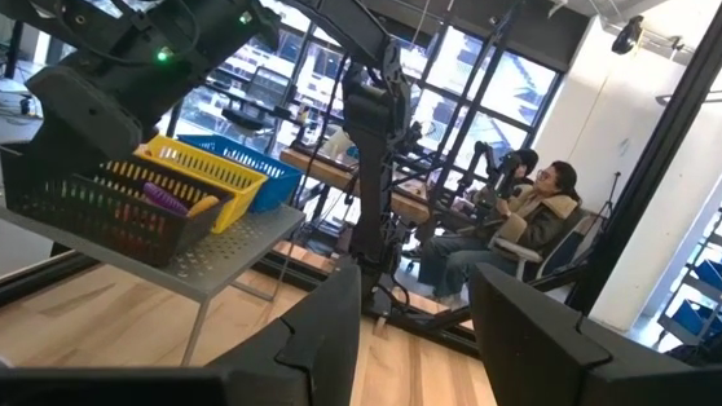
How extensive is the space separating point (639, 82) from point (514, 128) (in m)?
1.22

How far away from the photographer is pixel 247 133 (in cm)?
403.8

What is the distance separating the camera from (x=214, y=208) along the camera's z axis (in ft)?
1.27

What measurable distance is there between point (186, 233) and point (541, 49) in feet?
14.73

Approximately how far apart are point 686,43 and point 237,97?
412.6cm

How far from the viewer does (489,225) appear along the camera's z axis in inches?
98.36

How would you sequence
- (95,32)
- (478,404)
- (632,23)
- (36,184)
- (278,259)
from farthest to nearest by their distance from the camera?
1. (632,23)
2. (278,259)
3. (478,404)
4. (36,184)
5. (95,32)

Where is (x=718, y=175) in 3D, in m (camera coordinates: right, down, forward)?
(3.088, -0.241, 3.431)

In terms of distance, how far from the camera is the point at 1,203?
0.36 metres

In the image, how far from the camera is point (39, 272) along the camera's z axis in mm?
513

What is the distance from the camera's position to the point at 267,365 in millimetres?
58

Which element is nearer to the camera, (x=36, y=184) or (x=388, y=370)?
(x=36, y=184)

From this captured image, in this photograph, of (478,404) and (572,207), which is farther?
(572,207)

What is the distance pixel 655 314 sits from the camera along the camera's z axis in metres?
3.68

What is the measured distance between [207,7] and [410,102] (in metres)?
0.30

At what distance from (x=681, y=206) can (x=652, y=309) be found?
3.218ft

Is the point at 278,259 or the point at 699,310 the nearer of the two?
the point at 278,259

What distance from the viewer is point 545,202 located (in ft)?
7.96

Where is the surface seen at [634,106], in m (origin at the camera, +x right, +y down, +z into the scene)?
(2.644, -0.931, 3.902)

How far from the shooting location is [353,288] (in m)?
0.09

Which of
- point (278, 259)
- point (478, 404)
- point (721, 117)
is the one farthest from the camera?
point (721, 117)

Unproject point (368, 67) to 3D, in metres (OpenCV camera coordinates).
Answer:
(0.009, -0.159, 0.496)

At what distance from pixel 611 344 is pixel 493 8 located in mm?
4664
